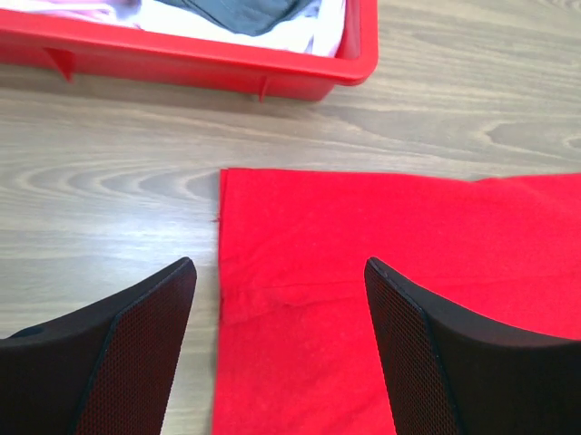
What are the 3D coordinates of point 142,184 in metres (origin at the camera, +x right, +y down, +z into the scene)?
(-0.119, -0.030, 0.279)

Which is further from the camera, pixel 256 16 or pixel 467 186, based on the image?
pixel 467 186

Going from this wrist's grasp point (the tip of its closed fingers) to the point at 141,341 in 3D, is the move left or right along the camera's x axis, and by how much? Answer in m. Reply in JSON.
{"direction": "left", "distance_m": 0.036}

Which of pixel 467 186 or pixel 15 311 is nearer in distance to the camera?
pixel 15 311

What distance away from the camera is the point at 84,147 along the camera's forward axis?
0.893 ft

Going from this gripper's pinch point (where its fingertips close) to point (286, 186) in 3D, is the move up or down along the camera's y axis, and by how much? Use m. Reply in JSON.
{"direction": "up", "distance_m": 0.049}

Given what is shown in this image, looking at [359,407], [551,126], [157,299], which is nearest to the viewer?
[157,299]

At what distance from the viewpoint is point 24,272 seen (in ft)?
0.831

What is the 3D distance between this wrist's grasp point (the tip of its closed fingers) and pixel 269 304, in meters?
0.143

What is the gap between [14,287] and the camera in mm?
251

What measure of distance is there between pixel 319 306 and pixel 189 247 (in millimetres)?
117

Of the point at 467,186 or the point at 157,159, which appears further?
the point at 467,186

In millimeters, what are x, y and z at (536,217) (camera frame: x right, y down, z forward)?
(251, -5, 362)

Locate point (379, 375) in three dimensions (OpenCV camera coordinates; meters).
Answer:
(0.074, 0.132, 0.304)

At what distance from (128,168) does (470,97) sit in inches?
13.17

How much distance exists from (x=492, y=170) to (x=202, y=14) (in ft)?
0.996

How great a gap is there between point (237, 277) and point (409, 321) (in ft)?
0.661

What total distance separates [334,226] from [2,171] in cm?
25.7

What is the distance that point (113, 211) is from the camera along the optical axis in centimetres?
27.1

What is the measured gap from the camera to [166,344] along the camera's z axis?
116mm

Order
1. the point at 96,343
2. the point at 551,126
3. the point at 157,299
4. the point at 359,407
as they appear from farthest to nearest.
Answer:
the point at 551,126 > the point at 359,407 > the point at 157,299 > the point at 96,343

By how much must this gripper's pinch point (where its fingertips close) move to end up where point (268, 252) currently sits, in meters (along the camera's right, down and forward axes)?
(-0.014, 0.006, 0.140)

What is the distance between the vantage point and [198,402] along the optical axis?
0.269m

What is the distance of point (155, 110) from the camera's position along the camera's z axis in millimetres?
288

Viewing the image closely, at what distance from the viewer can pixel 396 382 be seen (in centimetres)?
10.7

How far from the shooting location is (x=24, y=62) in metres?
0.259

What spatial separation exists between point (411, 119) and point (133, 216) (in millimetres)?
266
